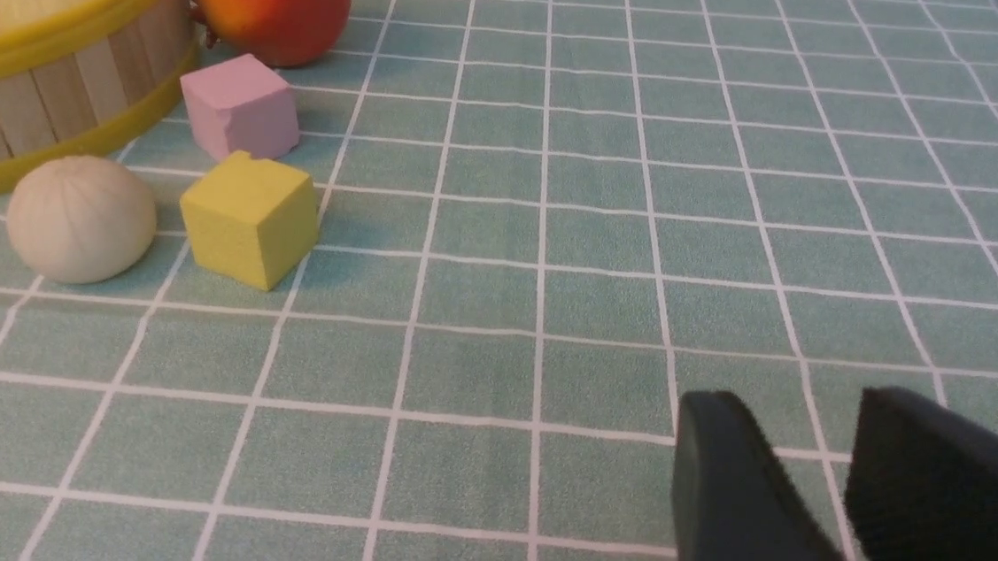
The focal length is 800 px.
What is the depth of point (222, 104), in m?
0.342
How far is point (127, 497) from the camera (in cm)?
24.6
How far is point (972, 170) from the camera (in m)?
0.392
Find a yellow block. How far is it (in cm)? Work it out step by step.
Position in the image: (247, 205)
Endpoints: (184, 193), (315, 243)
Apparent span = sqrt((315 - 184)^2 + (243 - 193)^2) = 140 px
Real span: about 5.4 cm
Depth = focal length * real span / apparent span = 800 * 5.4 / 140 = 30.9 cm
